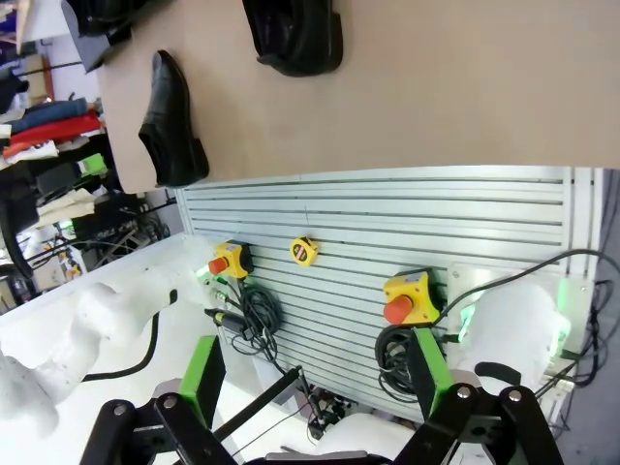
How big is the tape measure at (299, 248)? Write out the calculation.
Real size ≈ 6.1 cm
Opposite edges: (291, 242), (314, 259)
Size in pixels = √((314 − 291)² + (259 − 242)²) = 29 px
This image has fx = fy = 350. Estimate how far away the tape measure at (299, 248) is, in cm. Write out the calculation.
Distance = focal length × real size / size in pixels = 350 × 6.1 / 29 = 73.6 cm
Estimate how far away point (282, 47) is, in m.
0.365
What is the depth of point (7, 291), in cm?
330.6
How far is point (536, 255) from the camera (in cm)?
44.3
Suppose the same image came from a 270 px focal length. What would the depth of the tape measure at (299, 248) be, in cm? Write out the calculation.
Distance = focal length × real size / size in pixels = 270 × 6.1 / 29 = 56.8 cm
